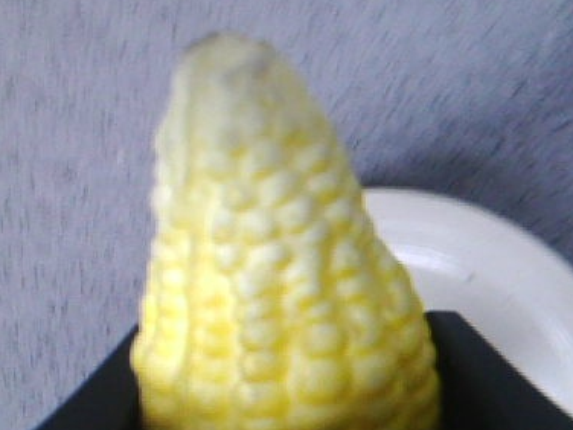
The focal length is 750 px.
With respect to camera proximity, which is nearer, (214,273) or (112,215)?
(214,273)

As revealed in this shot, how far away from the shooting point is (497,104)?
32.1 cm

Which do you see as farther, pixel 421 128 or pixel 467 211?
pixel 421 128

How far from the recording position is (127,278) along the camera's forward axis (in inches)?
14.29

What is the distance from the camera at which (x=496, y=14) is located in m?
0.33

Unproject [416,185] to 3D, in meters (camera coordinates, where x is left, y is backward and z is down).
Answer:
(-0.056, -0.323, -0.013)

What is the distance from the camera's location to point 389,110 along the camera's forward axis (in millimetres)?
333

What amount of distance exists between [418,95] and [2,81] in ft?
0.73

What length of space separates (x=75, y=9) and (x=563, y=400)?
0.979 ft

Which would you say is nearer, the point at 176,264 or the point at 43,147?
the point at 176,264

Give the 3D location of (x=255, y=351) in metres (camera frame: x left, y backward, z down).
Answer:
(0.004, -0.087, 0.016)

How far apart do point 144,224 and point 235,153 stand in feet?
0.92

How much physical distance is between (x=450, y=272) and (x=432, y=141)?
5.9 cm

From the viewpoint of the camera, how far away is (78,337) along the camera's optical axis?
1.203 feet

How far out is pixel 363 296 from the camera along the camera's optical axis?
3.64 inches

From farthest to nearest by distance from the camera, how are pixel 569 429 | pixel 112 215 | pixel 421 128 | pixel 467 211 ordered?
pixel 112 215 → pixel 421 128 → pixel 467 211 → pixel 569 429

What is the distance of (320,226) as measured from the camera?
92mm

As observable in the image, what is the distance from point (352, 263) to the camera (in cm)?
9.3

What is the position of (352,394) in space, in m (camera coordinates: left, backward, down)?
(-0.008, -0.087, 0.020)

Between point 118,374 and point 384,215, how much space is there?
21.2cm

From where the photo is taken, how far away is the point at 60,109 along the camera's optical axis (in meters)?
0.39

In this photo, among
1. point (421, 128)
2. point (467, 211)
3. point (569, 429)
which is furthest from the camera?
point (421, 128)

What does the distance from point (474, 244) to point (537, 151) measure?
53mm
